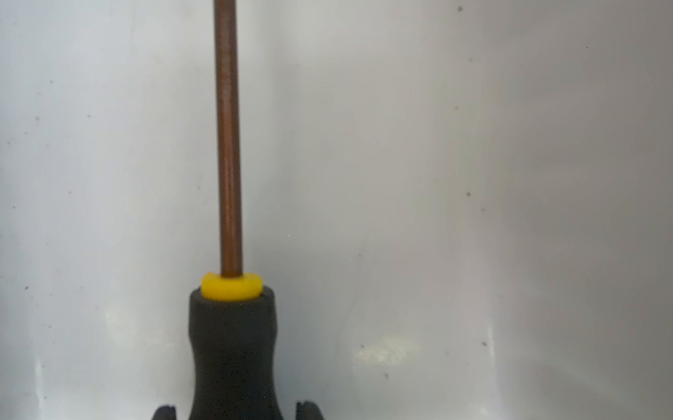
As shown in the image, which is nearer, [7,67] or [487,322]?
[7,67]

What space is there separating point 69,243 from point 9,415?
47 mm

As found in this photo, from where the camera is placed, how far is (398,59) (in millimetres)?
109

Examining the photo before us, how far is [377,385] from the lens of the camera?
4.72 inches

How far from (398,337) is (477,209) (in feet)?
0.128

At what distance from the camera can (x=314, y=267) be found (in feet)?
0.369

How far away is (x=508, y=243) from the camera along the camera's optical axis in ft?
0.374

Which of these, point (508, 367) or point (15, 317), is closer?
point (15, 317)

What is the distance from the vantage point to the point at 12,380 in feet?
0.304

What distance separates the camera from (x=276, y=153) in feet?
0.349

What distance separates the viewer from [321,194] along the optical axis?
0.361 ft

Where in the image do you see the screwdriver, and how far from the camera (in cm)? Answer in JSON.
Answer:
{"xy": [232, 365], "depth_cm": 7.7}

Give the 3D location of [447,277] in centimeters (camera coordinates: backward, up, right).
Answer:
(-11.9, -1.7, 2.9)

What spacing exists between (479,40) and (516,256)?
51 mm

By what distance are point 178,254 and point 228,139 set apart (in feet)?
0.129

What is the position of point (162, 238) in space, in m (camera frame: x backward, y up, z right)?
(-0.102, -0.007, -0.048)

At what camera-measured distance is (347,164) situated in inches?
4.34
